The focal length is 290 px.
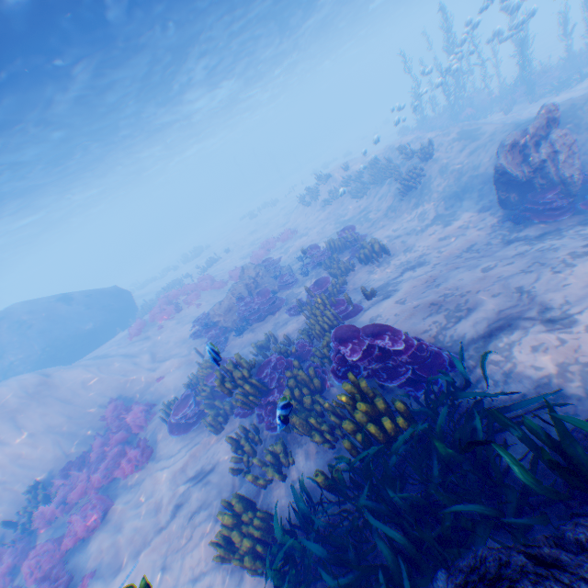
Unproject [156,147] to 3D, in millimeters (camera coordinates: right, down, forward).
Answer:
(-15972, -17040, 34188)

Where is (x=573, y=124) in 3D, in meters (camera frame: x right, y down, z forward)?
(9.43, -5.71, 9.91)

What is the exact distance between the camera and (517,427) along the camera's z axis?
327 centimetres

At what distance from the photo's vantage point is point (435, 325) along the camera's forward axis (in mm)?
6422

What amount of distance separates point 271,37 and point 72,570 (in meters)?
31.6

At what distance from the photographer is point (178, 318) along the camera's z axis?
18.4 m

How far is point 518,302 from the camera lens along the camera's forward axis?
18.0 feet

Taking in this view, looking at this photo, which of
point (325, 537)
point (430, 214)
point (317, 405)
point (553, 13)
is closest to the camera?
point (325, 537)

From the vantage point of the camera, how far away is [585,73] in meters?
17.2

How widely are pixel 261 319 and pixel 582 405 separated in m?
10.8

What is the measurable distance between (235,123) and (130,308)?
4187cm

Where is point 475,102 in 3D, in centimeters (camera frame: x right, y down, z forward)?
(1561, -1648, 2530)

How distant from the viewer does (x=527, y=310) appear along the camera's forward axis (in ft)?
17.1

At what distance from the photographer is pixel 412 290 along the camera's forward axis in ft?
27.9

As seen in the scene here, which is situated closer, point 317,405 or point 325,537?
point 325,537

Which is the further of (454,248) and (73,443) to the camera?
(73,443)

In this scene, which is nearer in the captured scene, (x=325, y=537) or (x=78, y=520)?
(x=325, y=537)

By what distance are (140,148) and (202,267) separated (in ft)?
46.0

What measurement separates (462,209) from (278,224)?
18584 millimetres

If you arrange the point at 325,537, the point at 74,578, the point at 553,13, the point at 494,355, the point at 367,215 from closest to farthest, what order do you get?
the point at 325,537 → the point at 494,355 → the point at 74,578 → the point at 367,215 → the point at 553,13

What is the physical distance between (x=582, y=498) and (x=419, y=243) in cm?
1021

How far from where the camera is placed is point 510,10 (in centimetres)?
1619

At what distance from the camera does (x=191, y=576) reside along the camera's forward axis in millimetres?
6004
